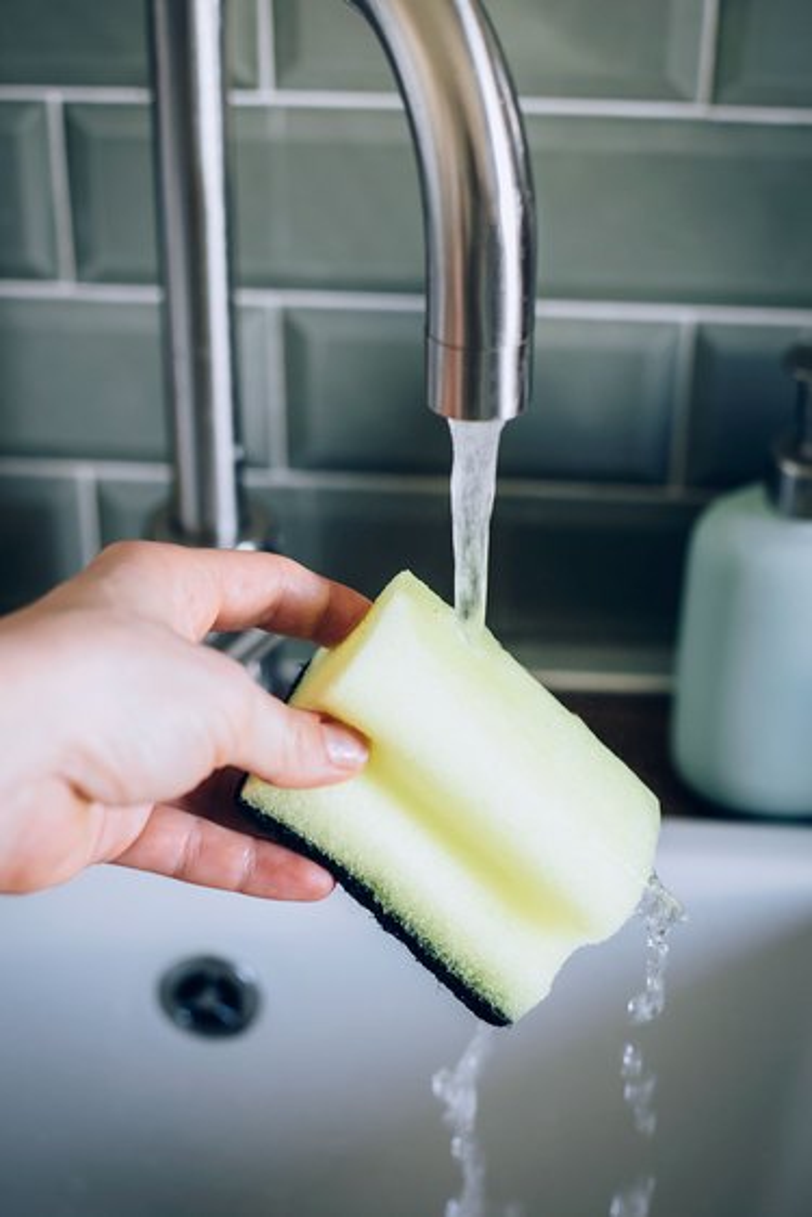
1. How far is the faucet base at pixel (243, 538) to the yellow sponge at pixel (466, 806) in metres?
0.142 m
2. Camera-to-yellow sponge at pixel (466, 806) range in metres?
0.689 m
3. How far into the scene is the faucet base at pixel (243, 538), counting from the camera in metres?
0.789 m
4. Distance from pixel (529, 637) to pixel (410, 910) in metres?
0.231 m
